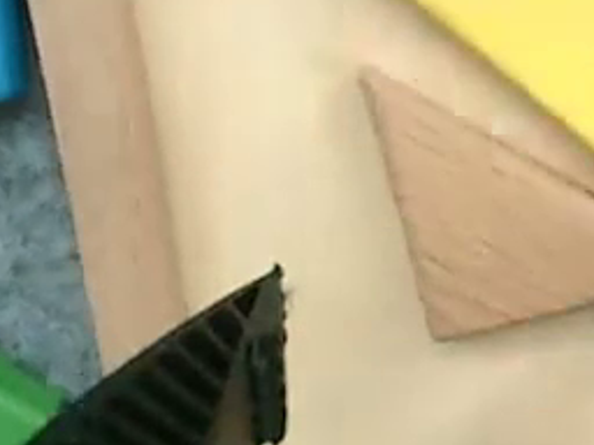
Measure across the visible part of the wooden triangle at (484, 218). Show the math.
Actual size ≈ 2.5 cm
Edge pixels: (427, 323), (521, 150)
Apparent size = √((521 - 427)² + (323 - 150)²) = 197 px
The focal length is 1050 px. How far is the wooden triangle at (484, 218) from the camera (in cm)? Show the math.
Depth = focal length · actual size / apparent size = 1050 · 2.5 / 197 = 13.3 cm
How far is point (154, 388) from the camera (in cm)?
10.4
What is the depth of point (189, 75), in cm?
12.3
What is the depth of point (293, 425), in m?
0.135
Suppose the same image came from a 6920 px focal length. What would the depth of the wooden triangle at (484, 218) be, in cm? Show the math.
Depth = focal length · actual size / apparent size = 6920 · 2.5 / 197 = 87.8 cm
